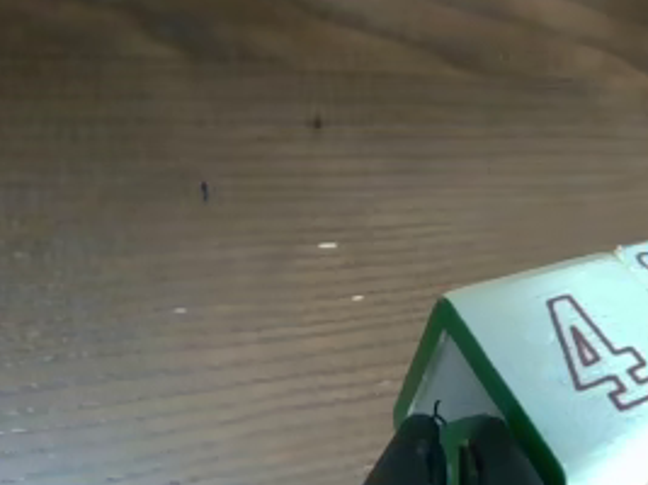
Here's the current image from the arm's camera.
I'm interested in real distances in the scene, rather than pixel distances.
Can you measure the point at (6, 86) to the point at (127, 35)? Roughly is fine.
3 centimetres
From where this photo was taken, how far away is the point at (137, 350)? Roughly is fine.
21 centimetres
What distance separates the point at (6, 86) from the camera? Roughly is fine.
20 centimetres
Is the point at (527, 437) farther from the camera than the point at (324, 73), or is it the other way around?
The point at (324, 73)
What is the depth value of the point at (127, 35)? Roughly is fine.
21 centimetres
